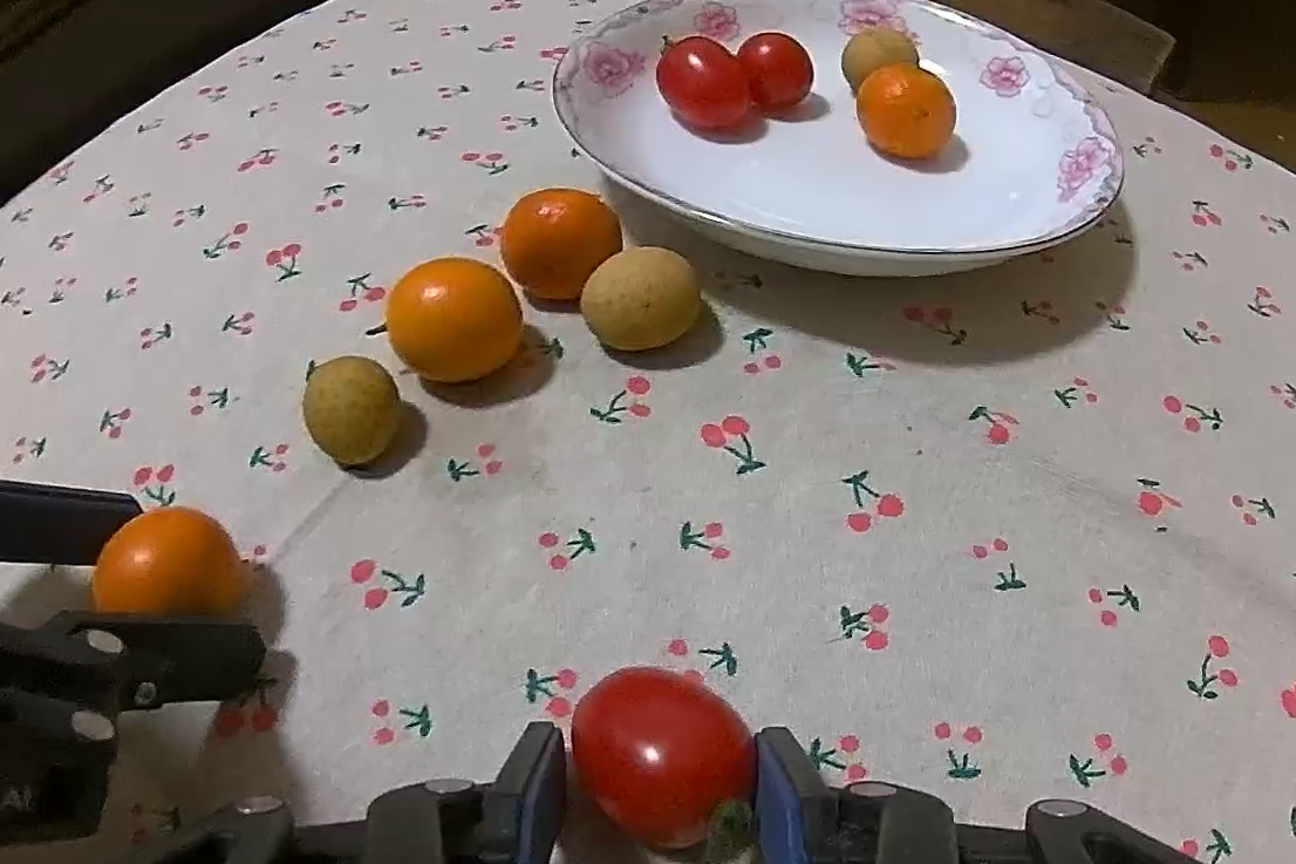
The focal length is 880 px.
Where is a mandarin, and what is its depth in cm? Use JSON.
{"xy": [455, 319], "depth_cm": 20.8}
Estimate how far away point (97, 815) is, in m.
0.11
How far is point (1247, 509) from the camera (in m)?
0.20
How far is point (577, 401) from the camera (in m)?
0.22
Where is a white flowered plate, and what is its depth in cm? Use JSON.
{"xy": [793, 186], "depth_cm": 26.3}
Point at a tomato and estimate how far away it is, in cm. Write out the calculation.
Position in the image: (656, 742)
Opposite edges: (596, 683), (712, 809)
Span in pixels = sqrt((712 - 596)^2 + (809 - 683)^2) = 171 px
Actual span ≈ 2.8 cm
Depth = focal length * actual span / span in pixels = 880 * 2.8 / 171 = 14.4 cm
